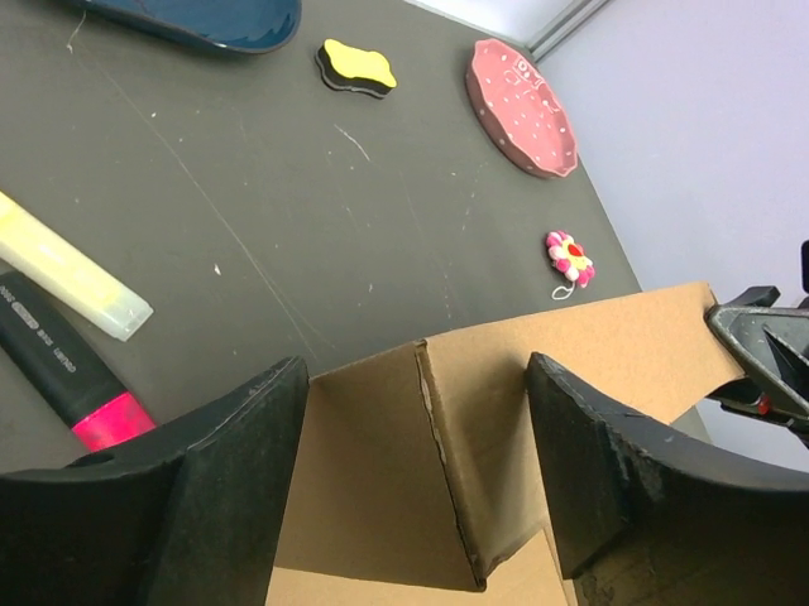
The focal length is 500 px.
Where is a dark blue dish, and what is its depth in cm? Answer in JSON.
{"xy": [237, 25], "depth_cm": 35.8}
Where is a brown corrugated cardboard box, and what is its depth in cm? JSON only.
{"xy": [417, 482], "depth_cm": 12.9}
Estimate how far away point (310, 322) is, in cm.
32.3
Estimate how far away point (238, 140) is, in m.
0.338
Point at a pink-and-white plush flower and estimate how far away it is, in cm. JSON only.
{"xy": [569, 258], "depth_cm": 54.4}
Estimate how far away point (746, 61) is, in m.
0.611
